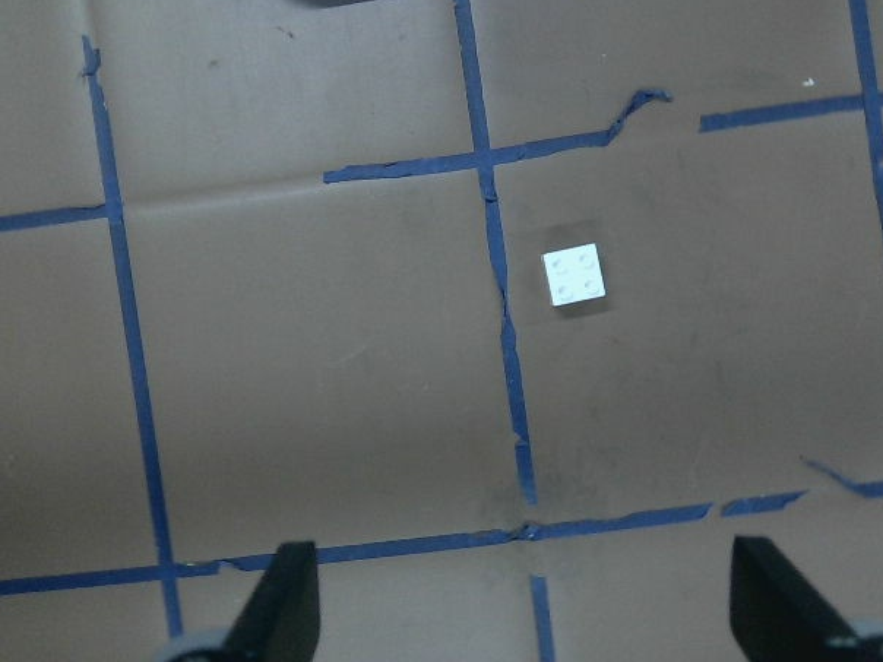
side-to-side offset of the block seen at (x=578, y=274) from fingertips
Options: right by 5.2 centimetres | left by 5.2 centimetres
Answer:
right by 5.2 centimetres
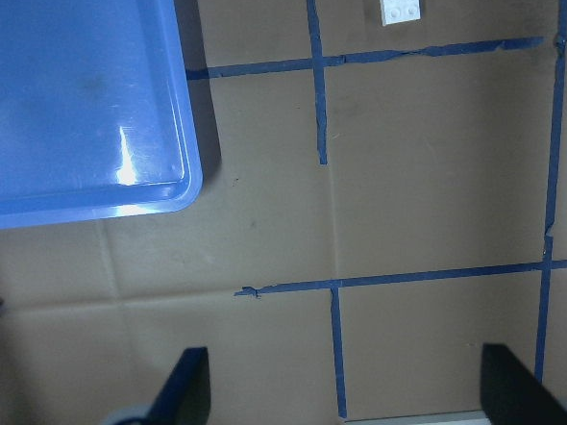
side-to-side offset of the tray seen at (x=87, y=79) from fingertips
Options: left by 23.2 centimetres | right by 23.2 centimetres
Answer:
left by 23.2 centimetres
